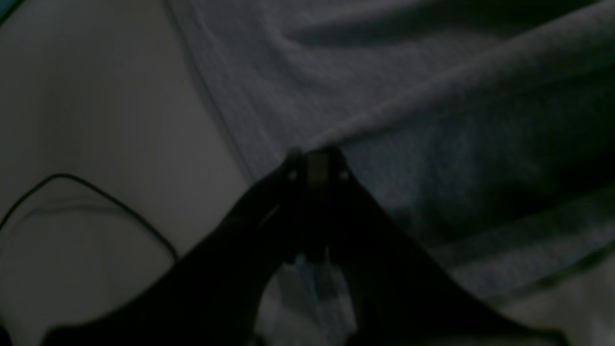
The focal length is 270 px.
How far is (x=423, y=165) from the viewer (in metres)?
0.137

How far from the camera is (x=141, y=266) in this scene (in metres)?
0.189

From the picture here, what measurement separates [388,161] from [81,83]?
271 millimetres

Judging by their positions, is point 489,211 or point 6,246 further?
point 6,246

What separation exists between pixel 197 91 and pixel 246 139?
0.058 meters

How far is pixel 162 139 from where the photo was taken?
20.3 centimetres

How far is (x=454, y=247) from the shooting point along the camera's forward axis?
130 millimetres

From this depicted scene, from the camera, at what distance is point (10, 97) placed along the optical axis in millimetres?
274

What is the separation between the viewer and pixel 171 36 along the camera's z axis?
0.704 ft

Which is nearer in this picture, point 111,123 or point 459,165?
point 459,165

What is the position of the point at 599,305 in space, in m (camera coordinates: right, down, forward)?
(0.125, 0.057, 0.110)

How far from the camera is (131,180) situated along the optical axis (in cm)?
20.7

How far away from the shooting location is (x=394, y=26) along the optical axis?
159 millimetres

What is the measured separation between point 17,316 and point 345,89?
0.314 meters

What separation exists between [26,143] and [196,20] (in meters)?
0.201

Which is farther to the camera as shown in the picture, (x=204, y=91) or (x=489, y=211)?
(x=204, y=91)

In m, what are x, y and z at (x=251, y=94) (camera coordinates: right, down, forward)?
(-0.038, -0.053, 0.185)

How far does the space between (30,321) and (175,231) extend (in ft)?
0.505

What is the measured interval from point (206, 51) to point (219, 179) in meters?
0.096

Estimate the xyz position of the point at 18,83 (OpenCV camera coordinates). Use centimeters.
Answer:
(-28.6, -8.9, 27.2)

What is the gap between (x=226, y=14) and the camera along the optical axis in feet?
0.659
